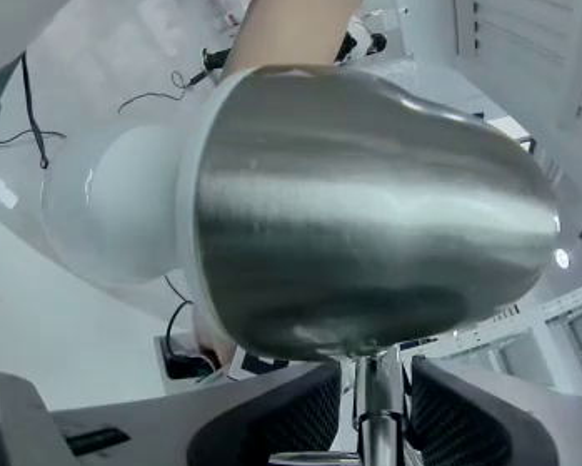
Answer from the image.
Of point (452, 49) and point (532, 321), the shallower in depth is point (532, 321).
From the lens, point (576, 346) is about 62.4 cm away.
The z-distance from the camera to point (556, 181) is 319.4 cm.
